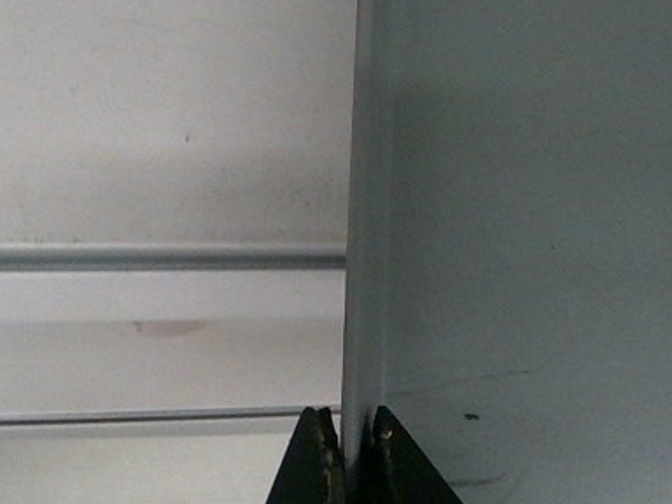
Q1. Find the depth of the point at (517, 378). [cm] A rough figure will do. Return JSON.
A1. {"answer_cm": 11}

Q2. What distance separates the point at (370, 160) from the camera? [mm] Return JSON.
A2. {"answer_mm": 112}

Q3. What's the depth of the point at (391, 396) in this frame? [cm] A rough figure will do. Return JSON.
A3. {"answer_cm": 11}

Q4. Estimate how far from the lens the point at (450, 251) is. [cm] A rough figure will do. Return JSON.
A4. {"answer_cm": 11}

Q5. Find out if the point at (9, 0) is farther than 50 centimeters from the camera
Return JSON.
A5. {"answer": false}

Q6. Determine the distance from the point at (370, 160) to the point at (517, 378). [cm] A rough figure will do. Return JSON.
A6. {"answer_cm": 4}

